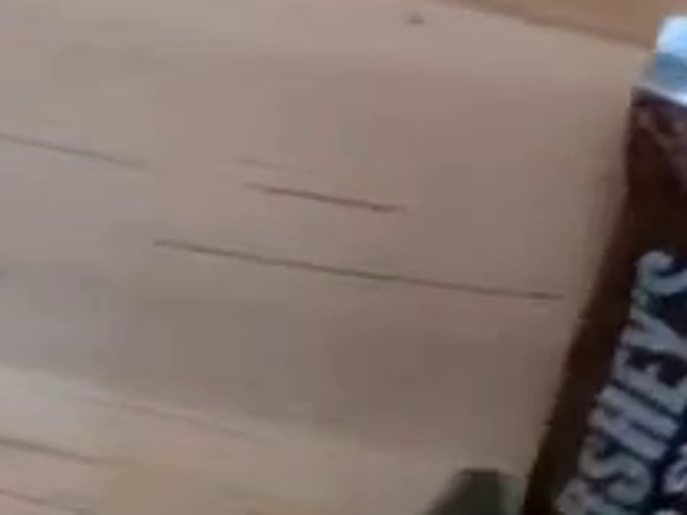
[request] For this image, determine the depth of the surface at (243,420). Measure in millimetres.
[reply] Somewhere near 107 mm.
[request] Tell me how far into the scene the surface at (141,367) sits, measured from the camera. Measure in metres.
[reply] 0.109 m or so.
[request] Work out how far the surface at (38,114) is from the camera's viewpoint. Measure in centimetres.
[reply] 10.7 cm or so.
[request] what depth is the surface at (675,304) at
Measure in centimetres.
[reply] 8.2 cm from the camera.
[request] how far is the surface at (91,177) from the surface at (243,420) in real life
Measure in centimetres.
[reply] Around 2.7 cm.
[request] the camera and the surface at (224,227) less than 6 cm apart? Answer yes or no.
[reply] no
